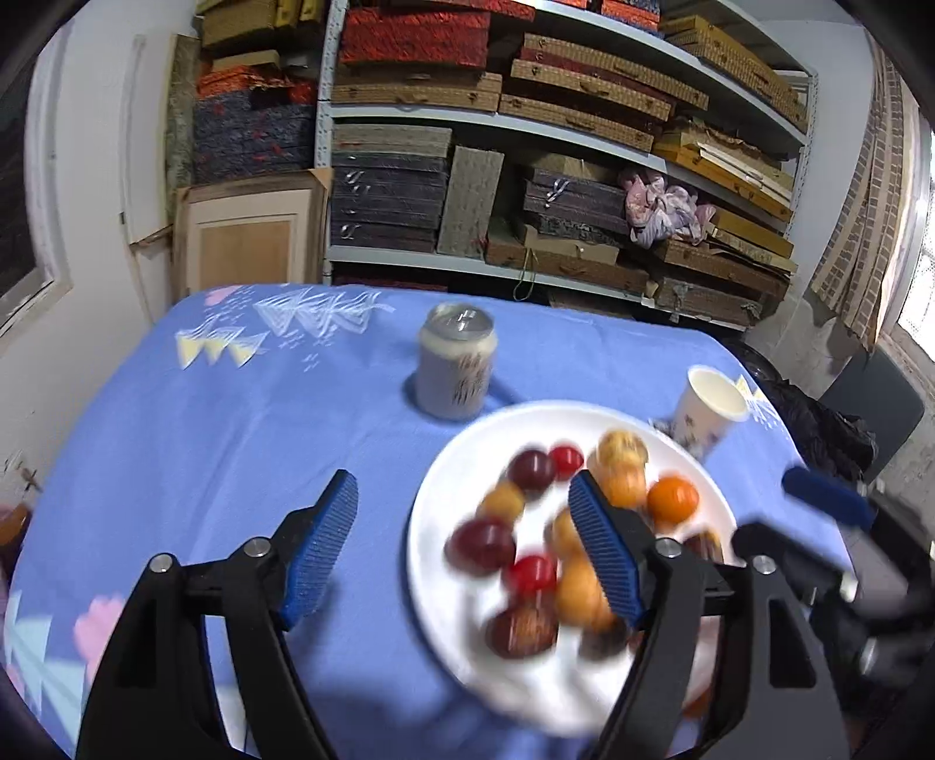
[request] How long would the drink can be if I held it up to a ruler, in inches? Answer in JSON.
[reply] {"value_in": 3.9}
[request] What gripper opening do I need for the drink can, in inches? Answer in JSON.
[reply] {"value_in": 2.3}
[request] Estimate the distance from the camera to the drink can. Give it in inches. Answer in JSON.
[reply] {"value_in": 10.7}
